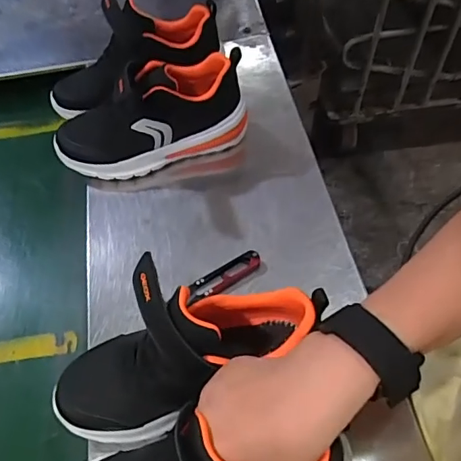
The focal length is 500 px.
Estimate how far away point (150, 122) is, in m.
0.537
